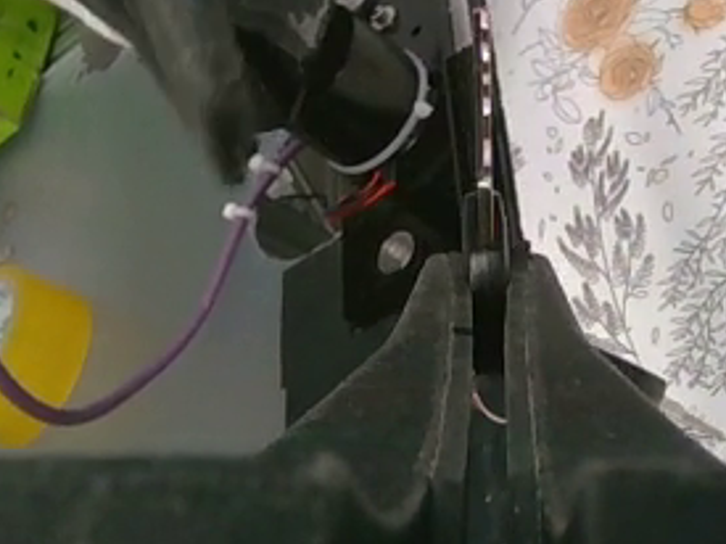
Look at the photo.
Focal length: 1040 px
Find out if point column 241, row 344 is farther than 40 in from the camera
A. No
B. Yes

A

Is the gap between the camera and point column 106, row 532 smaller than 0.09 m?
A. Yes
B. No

A

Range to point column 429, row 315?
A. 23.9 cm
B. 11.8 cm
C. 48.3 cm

B

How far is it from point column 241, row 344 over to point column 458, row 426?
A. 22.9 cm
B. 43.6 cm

B

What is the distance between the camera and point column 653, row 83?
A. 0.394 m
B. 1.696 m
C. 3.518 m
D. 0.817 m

A

